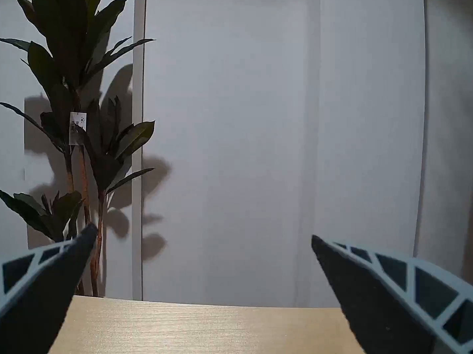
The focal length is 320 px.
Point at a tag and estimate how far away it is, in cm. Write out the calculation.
Position in the image: (78, 118)
Edge pixels: (76, 144), (78, 112)
Apparent size = √((78 − 76)² + (144 − 112)²) = 32 px
True size ≈ 12.3 cm
Depth = focal length × true size ÷ apparent size = 320 × 12.3 ÷ 32 = 123.0 cm
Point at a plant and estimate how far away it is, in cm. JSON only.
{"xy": [64, 11], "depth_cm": 102.1}
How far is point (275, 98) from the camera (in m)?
1.532
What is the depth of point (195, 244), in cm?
159.5
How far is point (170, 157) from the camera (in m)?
1.566
